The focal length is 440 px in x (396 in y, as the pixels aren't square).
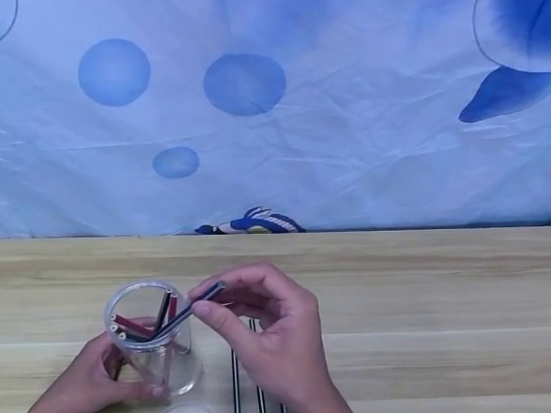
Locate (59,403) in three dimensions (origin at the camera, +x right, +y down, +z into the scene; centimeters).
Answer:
(-20.8, 21.1, 39.5)

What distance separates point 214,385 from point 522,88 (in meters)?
0.505

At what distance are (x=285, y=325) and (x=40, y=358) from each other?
0.371m

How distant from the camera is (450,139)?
563mm

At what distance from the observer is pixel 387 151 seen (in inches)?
22.39

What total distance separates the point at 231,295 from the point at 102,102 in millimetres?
279

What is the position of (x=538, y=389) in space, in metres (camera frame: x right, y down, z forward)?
(0.313, 0.243, 0.515)

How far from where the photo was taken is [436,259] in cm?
64.5

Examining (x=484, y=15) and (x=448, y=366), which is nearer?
(x=484, y=15)

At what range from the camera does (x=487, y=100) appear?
0.517m

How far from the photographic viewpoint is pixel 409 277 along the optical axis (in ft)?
2.009

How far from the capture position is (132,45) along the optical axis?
437 millimetres

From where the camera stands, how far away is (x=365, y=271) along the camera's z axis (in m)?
0.617

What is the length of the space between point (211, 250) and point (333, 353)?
0.243 metres

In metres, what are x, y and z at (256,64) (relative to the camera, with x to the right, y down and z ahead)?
(-0.020, -0.159, 0.458)

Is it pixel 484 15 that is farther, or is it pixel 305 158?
pixel 305 158

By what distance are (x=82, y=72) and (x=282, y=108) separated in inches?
8.37

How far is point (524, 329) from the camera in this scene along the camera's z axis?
0.568m

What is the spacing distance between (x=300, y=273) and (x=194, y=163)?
0.725 ft

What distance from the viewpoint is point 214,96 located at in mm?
489
